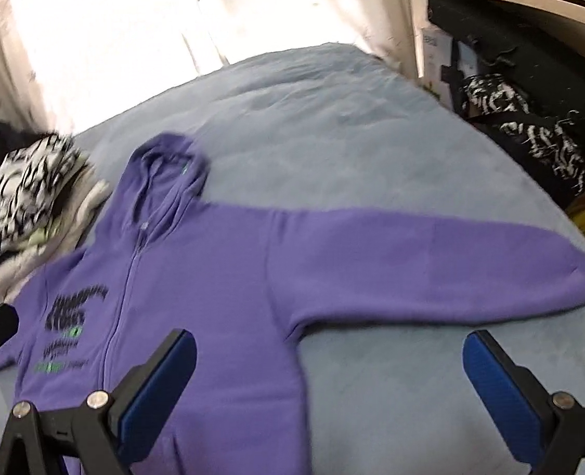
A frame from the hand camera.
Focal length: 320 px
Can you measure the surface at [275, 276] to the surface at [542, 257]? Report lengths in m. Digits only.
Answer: 0.321
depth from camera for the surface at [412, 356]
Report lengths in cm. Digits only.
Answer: 26.9
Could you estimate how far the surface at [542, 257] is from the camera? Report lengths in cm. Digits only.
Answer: 29.0
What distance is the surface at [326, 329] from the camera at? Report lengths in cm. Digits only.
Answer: 31.6
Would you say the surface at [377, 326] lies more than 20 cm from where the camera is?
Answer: Yes
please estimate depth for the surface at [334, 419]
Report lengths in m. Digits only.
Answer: 0.248
